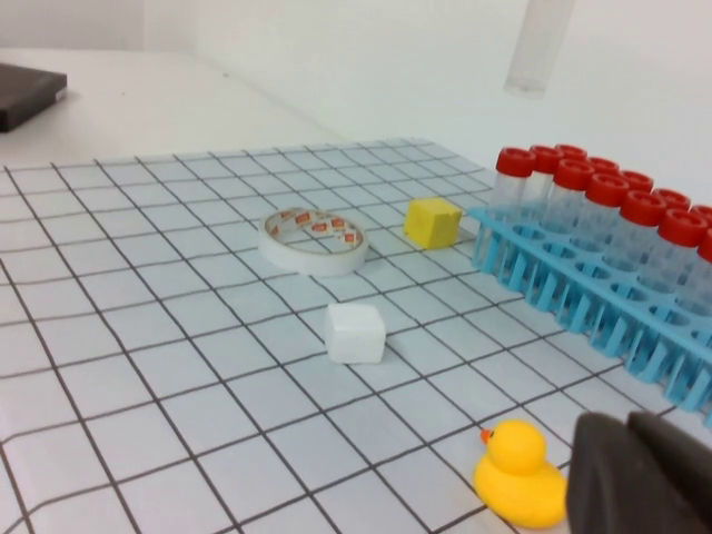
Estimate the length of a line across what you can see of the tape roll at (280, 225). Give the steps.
Actual span ≈ 8.9 cm
Edge pixels: (259, 234), (367, 251)
Apparent span = √((367 − 259)² + (251 − 234)²) = 109 px
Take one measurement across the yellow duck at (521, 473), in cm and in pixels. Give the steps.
Actual span ≈ 4.2 cm
Edge pixels: (474, 473), (561, 473)
Apparent span = 561 − 474 = 87 px
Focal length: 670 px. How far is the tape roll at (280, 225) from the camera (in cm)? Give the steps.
Distance = focal length × actual span / apparent span = 670 × 8.9 / 109 = 54.7 cm
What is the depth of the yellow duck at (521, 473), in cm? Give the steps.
Distance = focal length × actual span / apparent span = 670 × 4.2 / 87 = 32.3 cm
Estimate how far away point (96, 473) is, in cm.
32.3
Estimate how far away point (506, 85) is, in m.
0.77
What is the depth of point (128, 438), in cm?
34.6
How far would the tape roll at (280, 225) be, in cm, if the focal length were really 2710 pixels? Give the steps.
Distance = focal length × actual span / apparent span = 2710 × 8.9 / 109 = 221.3 cm
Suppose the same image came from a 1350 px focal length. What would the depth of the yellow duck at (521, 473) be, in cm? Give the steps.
Distance = focal length × actual span / apparent span = 1350 × 4.2 / 87 = 65.2 cm
